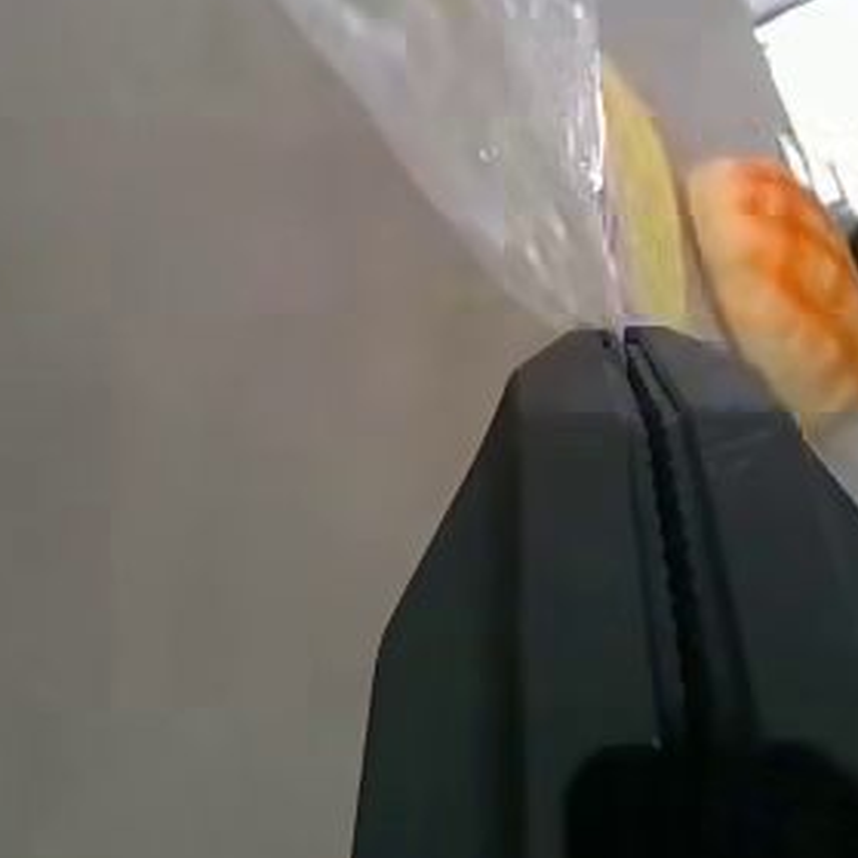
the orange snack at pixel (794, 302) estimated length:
8.1 cm
